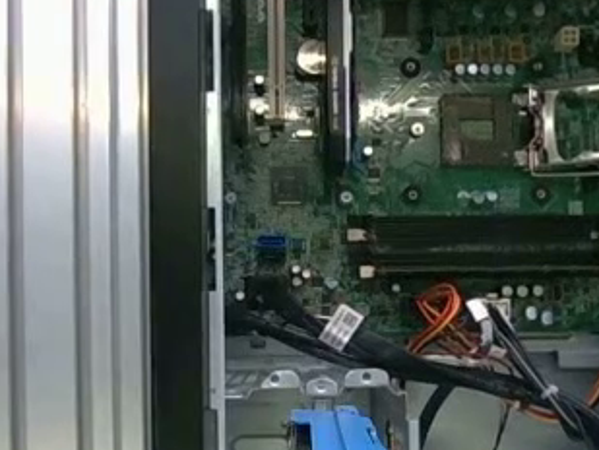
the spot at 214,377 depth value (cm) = 29
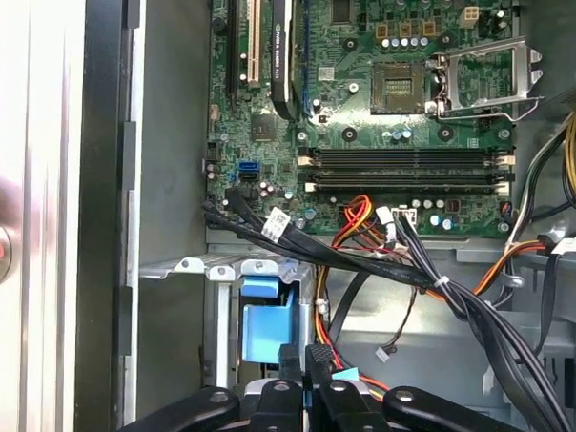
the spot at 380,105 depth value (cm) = 30
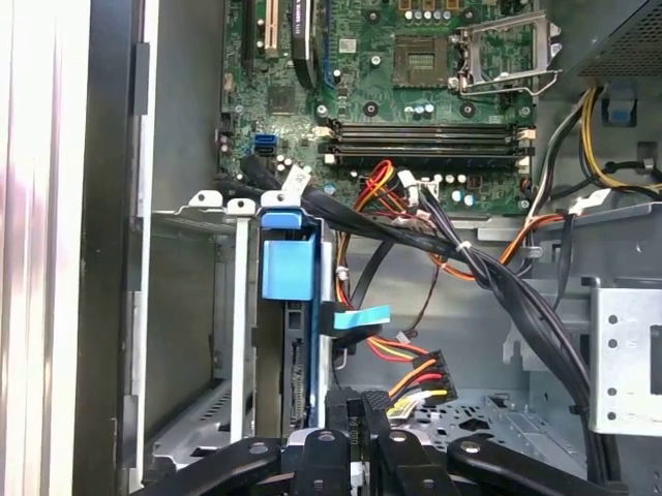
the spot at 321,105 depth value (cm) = 32
